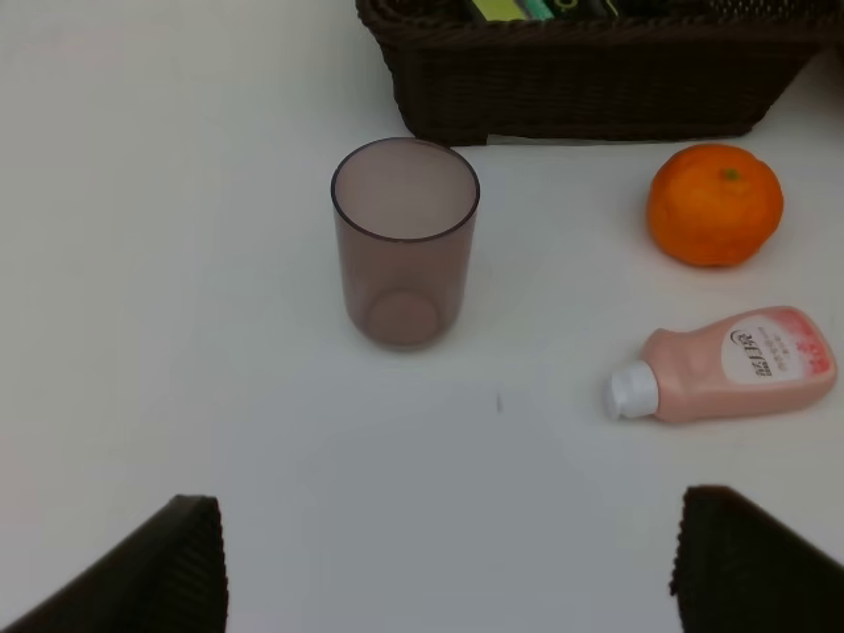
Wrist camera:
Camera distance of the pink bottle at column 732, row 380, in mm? Roughly 399 mm.
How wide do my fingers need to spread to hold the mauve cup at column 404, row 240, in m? It measures about 0.064 m.
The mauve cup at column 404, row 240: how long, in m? Somewhere around 0.112 m.
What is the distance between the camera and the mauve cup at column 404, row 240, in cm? Roughly 35.5 cm.
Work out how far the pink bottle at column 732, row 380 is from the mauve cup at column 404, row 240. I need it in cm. It's about 18.0 cm.
